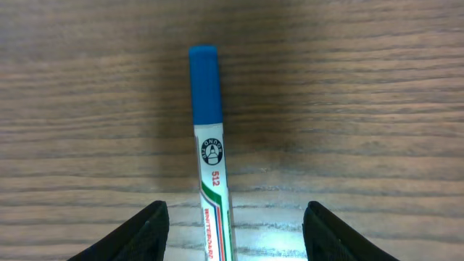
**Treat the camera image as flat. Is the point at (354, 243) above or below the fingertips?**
below

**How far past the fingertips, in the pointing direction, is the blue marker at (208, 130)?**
0.032 m

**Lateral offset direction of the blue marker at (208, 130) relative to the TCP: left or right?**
left

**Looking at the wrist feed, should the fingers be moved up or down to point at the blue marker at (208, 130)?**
up

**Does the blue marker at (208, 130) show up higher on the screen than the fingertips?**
yes

